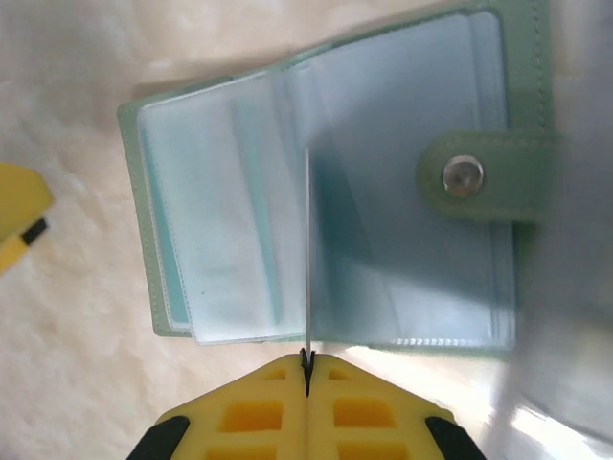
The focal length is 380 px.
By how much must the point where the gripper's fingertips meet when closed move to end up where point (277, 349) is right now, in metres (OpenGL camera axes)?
(-0.013, -0.013, -0.065)

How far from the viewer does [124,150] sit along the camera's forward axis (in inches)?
7.12

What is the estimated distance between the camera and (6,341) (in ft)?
0.898

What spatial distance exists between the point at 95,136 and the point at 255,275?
0.376 feet

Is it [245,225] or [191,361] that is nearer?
[245,225]

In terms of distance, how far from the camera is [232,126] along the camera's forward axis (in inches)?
5.56

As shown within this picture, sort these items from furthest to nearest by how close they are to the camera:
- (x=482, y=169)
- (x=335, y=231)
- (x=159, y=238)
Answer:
(x=159, y=238) → (x=335, y=231) → (x=482, y=169)

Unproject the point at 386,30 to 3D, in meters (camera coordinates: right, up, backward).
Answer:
(0.025, 0.064, -0.117)

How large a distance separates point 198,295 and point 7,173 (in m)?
0.082

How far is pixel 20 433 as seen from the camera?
11.39 inches

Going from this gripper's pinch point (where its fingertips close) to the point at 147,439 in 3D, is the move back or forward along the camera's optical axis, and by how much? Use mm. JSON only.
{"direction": "back", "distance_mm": 36}

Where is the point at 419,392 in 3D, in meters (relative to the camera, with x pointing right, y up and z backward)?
(0.040, -0.056, -0.133)

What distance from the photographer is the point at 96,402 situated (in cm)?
23.2

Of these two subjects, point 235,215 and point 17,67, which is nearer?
point 235,215

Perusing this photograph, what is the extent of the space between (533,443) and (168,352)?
16.1 cm

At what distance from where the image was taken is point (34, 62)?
0.201 meters

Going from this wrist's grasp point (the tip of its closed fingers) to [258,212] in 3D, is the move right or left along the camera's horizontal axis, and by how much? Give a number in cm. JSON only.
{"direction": "left", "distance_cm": 1.9}

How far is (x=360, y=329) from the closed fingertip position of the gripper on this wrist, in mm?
46

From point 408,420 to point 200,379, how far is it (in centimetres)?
14.7

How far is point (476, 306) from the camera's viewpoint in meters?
0.120

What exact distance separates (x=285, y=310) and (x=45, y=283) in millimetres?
179

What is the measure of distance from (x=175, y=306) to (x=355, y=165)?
0.365 ft

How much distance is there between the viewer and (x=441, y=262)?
0.122 meters

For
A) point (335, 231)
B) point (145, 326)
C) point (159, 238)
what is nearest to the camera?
point (335, 231)

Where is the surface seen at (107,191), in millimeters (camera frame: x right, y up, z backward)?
(-102, 22, -192)

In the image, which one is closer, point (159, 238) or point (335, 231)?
point (335, 231)

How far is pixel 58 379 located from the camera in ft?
0.815
